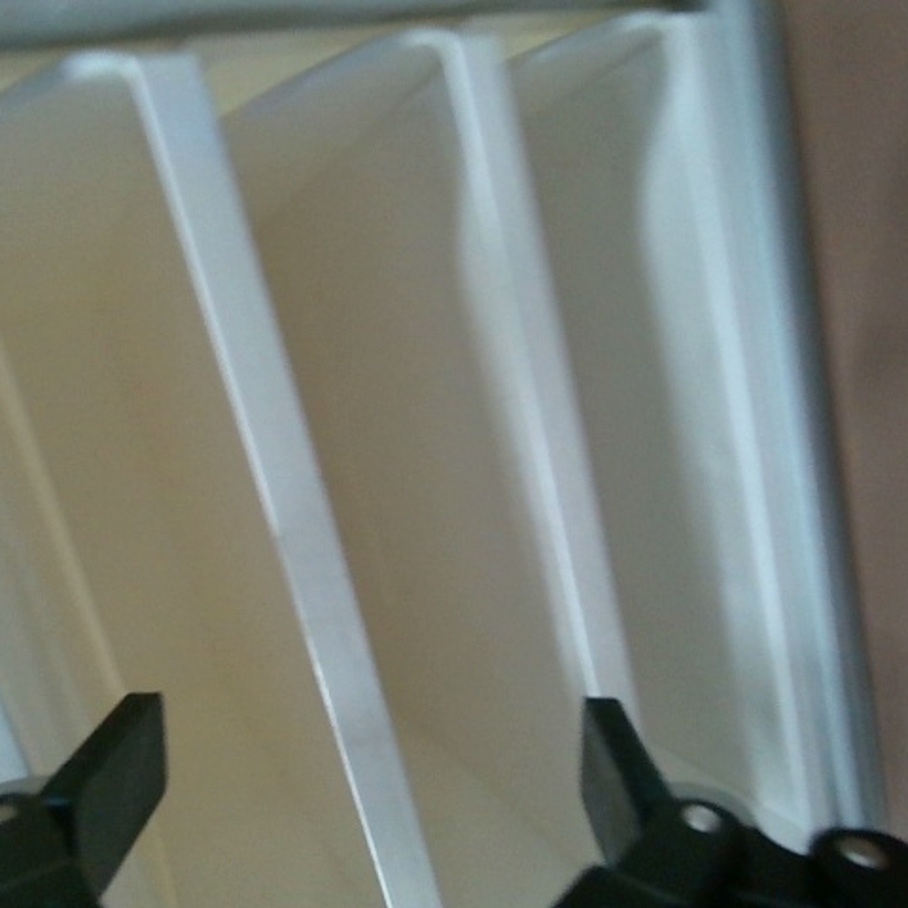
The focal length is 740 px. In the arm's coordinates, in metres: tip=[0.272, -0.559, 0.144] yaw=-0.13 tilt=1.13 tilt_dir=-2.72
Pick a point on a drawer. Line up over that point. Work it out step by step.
Drawer: pixel (377, 568)
Spot straight below the gripper: (372, 739)
Error right in the image: about -0.117 m
Error up in the image: about -0.064 m, ignoring height (the point only appears above the landing spot because of the viewpoint)
Image right, in the arm's axes = (cos(yaw), sin(yaw)) = (cos(-0.13), sin(-0.13)) = (0.992, -0.130)
Image up, in the arm's axes = (-sin(yaw), cos(yaw)) = (0.130, 0.992)
Move = error right * image right + error up * image up = -0.117 * (0.992, -0.130) + (-0.064) * (0.130, 0.992) = (-0.124, -0.048) m
New position = tip + move = (0.272, -0.559) + (-0.124, -0.048) = (0.148, -0.607) m
Distance to move = sqrt((-0.124)^2 + (-0.048)^2) = 0.133 m
Lined up before the move (within 0.02 m)? 0.133 >= 0.02, so no
